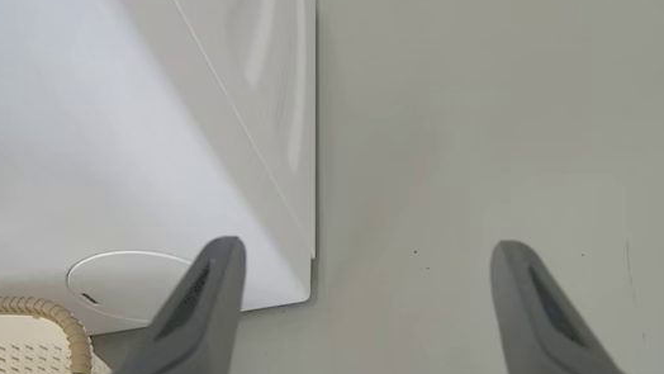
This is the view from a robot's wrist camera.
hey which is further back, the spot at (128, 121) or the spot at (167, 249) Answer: The spot at (167, 249) is deeper.
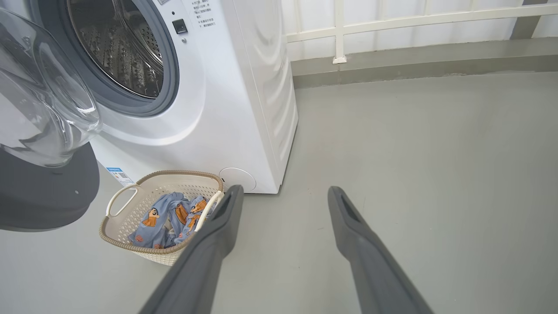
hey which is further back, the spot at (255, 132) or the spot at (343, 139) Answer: The spot at (343, 139) is deeper.
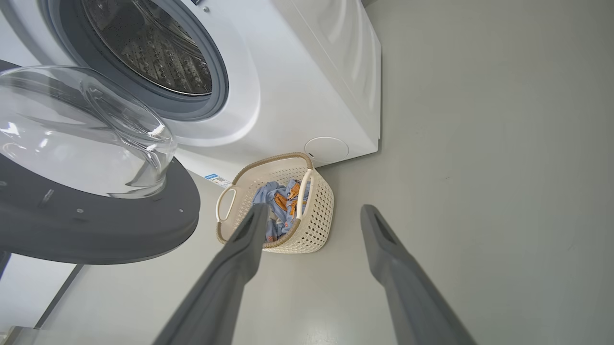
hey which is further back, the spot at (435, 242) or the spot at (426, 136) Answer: The spot at (426, 136) is deeper.
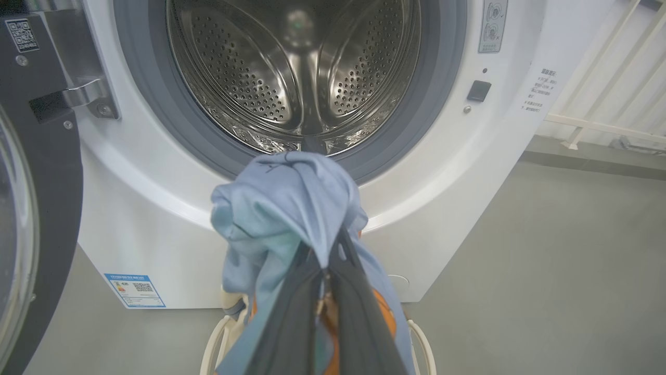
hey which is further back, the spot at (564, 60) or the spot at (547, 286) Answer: The spot at (547, 286) is deeper.
